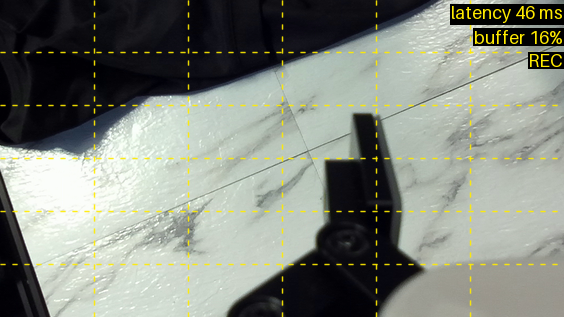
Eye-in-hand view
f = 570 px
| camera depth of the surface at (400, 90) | 0.57 m |
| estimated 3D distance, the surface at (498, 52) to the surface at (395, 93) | 0.11 m |
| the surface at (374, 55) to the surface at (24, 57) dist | 0.35 m |
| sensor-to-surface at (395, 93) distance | 0.57 m |
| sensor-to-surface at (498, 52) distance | 0.57 m |
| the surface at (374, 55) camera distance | 0.58 m |
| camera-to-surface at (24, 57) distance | 0.57 m |
